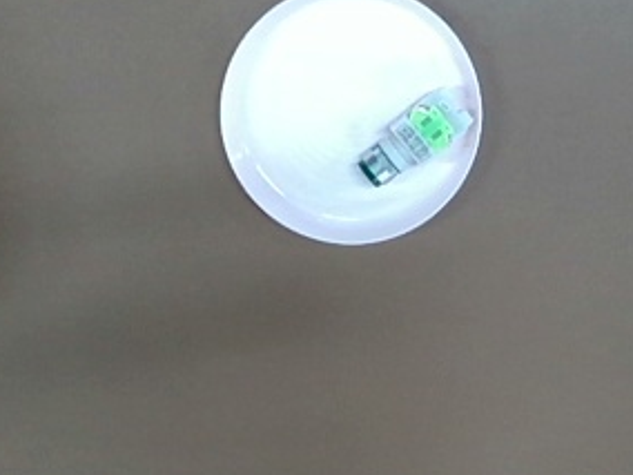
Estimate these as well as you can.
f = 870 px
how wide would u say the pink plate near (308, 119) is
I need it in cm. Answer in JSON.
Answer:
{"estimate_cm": 18.5}
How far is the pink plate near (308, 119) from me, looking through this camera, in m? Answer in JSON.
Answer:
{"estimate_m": 0.622}
